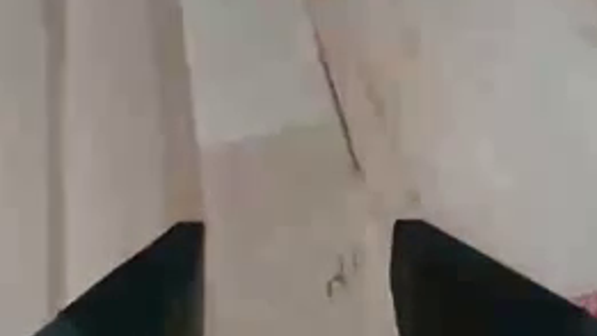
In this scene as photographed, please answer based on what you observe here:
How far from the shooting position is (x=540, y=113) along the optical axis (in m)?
0.23

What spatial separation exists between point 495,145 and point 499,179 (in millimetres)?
12

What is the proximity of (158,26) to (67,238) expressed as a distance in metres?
0.09

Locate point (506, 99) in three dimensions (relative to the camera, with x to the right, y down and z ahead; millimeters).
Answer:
(63, -21, 232)

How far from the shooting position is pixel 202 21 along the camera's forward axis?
0.863 feet

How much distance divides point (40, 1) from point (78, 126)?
0.07 m

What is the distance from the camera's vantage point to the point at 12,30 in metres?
0.27

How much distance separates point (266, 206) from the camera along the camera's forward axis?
0.728 feet

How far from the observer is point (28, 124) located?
9.78 inches

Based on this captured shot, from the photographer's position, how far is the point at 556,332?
73mm

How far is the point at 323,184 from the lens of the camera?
22.4cm

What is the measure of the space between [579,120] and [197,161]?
11.5cm

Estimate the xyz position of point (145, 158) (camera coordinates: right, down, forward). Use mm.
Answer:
(-50, -3, 236)

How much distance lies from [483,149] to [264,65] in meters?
0.08

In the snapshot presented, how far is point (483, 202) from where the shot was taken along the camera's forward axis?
0.21 m

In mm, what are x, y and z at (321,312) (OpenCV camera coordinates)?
(6, 39, 204)

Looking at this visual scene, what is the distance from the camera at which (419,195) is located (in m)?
0.22

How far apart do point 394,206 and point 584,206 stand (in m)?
0.05
